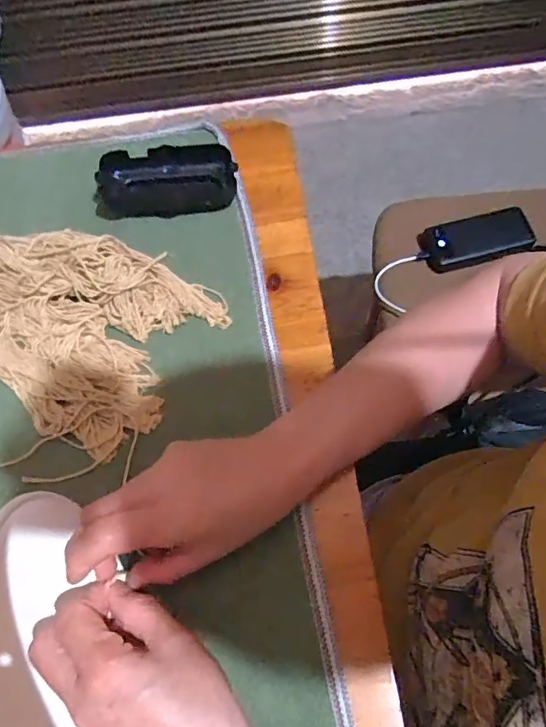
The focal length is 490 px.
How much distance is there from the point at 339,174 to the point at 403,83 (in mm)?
328

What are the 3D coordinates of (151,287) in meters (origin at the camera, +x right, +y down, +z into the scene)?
(-0.093, -0.056, 0.383)

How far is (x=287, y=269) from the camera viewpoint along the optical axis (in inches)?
16.65

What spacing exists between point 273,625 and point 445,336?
22.3cm

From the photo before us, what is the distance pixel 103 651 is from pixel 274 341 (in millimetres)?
240

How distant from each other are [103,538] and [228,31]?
1.522 meters

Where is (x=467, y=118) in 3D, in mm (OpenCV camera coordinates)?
(539, -669, 1462)

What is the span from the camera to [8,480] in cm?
33.1

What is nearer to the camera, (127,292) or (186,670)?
(186,670)

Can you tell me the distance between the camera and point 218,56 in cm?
147.3

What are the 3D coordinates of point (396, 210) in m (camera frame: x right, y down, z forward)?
(0.198, -0.242, 0.831)

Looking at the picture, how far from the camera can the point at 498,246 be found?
0.764 meters

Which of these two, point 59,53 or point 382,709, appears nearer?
point 382,709

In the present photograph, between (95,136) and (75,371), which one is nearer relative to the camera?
(75,371)

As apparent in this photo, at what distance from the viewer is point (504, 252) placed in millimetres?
765

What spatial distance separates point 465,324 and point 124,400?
247mm

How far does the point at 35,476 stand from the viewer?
33.3 centimetres

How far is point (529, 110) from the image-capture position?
142.7cm

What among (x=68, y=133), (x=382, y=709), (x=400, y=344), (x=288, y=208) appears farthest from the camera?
(x=68, y=133)

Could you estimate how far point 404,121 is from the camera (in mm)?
1550

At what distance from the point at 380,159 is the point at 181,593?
146.9 cm

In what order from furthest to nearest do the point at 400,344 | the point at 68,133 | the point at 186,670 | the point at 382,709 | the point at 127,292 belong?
the point at 68,133 > the point at 127,292 > the point at 400,344 > the point at 382,709 > the point at 186,670

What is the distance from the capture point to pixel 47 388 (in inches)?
14.06
